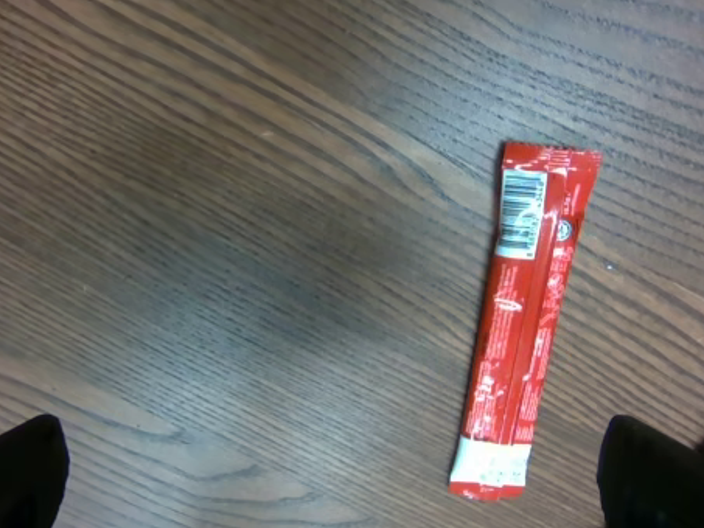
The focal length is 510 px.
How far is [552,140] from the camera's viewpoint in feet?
0.63

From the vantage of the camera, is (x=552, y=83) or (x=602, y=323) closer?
(x=552, y=83)

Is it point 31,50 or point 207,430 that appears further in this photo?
point 207,430

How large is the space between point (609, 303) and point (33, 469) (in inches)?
8.16

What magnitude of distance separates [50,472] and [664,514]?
0.330ft

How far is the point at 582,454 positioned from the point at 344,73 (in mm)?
196

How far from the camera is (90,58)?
0.600 feet

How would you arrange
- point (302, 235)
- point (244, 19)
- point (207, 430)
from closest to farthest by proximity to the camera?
point (244, 19) < point (302, 235) < point (207, 430)

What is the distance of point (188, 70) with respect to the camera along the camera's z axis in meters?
0.18

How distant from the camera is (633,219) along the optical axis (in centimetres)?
20.2

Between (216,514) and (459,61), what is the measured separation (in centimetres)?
23.3

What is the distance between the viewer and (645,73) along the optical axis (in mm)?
187

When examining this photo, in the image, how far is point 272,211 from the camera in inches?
7.89

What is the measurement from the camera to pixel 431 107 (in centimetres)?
18.9

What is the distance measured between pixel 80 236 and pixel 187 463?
0.12 meters

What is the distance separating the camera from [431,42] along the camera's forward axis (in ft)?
0.60

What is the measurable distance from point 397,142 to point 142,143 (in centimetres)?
9.9

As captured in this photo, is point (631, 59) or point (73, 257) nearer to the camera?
point (631, 59)

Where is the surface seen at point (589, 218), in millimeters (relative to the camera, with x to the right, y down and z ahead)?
(93, -18, 202)

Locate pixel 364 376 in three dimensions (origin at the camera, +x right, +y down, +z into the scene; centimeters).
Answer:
(0.5, 4.9, 22.2)

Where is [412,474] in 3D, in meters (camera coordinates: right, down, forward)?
(0.028, 0.099, 0.237)

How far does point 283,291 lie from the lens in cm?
21.0

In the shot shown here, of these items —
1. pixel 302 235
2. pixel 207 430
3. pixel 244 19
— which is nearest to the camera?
pixel 244 19
